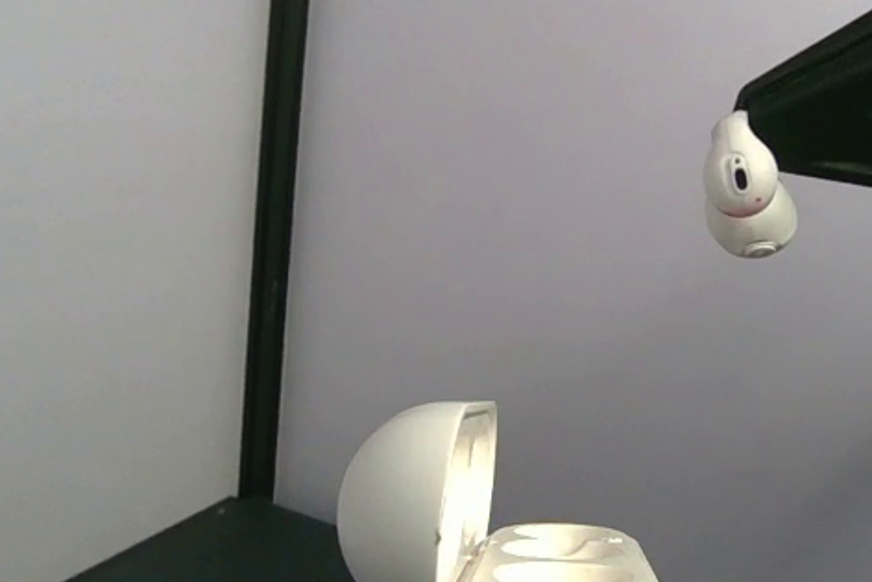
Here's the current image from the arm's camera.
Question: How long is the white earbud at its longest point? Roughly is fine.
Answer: 24 millimetres

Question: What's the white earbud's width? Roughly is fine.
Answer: 13 millimetres

